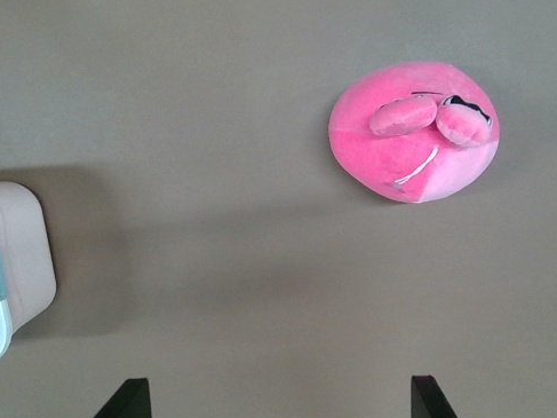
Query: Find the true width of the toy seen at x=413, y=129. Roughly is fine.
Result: 165 millimeters
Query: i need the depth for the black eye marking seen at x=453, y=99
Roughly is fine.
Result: 420 millimeters
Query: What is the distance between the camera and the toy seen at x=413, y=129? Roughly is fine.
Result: 412 millimeters
